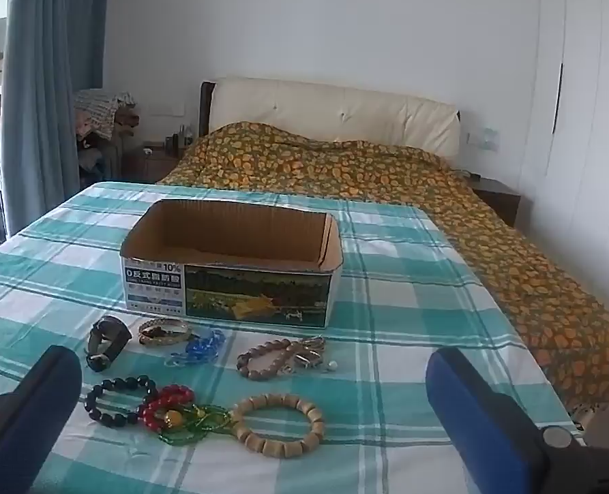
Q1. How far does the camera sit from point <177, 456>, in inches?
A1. 12.7 inches.

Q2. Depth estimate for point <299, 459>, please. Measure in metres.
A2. 0.342 metres.

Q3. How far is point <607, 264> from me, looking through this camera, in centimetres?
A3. 183.8 centimetres.

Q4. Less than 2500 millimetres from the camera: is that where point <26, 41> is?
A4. Yep.

